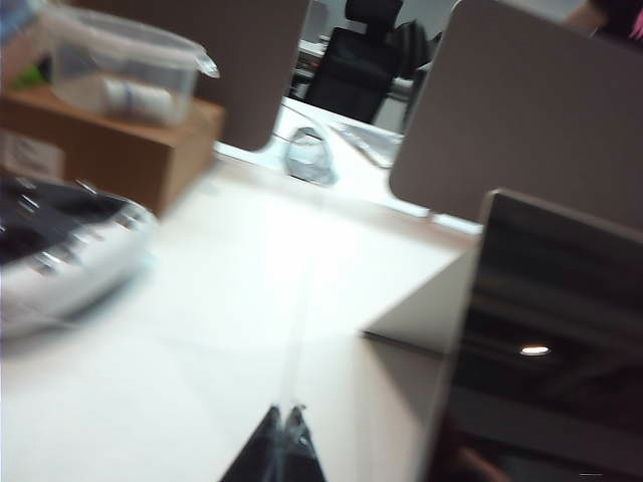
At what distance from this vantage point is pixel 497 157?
73.4 centimetres

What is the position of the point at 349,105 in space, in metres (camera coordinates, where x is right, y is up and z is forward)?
(0.114, 0.763, 2.529)

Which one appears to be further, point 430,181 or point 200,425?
point 430,181

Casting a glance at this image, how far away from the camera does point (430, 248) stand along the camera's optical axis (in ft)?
2.25

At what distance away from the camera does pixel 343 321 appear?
444mm

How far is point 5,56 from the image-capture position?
446 millimetres

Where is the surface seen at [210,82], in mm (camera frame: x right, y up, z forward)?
(-171, 233, 662)

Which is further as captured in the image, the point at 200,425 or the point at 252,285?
the point at 252,285

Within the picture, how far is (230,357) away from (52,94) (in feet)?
1.11

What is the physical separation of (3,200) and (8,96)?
14.8cm

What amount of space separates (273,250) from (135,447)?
28.3 centimetres

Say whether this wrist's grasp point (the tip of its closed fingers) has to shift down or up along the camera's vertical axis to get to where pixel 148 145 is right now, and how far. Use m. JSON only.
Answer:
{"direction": "up", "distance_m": 0.141}

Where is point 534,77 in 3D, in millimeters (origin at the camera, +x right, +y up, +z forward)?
(303, 243, 671)

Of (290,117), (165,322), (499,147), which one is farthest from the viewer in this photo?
(290,117)

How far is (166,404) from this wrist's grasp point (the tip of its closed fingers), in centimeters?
21.9

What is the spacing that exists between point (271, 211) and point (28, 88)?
29.9cm

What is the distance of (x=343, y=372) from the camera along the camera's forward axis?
0.38 m

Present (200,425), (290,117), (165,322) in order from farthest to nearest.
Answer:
(290,117) → (165,322) → (200,425)

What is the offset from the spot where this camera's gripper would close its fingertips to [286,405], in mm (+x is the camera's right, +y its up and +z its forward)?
(-20, -75, 218)

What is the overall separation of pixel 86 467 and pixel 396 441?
0.666 feet

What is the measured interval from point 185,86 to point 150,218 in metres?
0.18

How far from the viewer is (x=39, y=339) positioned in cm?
31.3

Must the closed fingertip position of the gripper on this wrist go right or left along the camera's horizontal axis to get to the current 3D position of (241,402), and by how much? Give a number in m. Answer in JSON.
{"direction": "left", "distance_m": 0.051}

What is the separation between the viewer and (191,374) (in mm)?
329

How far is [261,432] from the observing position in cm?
19.9

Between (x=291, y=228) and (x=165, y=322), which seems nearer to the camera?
(x=165, y=322)

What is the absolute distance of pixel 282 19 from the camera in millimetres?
622
